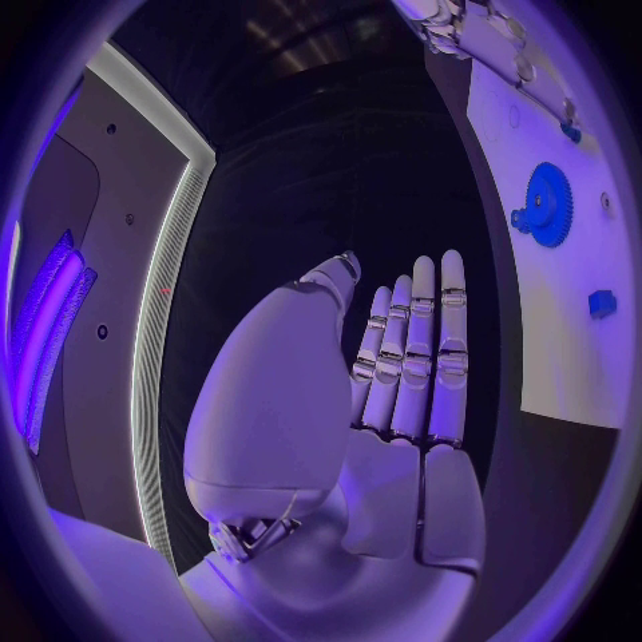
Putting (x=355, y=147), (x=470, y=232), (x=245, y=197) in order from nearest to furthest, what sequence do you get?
(x=470, y=232) < (x=355, y=147) < (x=245, y=197)

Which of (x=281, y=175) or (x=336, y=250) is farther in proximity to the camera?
(x=281, y=175)

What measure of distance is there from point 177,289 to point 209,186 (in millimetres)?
738

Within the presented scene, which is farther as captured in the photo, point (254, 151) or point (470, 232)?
point (254, 151)

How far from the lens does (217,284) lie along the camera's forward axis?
0.882 meters

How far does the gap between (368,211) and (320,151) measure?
46.0cm

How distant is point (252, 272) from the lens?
80.5 cm

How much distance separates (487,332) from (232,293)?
1.048 m

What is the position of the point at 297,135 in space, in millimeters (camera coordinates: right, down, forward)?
(-166, -942, 920)

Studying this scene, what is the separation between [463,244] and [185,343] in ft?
4.688

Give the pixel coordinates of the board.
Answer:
(562, 363)

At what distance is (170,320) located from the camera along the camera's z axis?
1010mm

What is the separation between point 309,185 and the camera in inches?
31.20

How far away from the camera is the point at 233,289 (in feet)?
2.725

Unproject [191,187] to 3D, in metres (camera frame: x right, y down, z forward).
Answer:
(-1.094, -0.887, 1.120)

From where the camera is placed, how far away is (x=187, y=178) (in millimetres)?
1081

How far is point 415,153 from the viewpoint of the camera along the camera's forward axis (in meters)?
0.646

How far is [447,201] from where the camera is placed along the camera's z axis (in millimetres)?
564
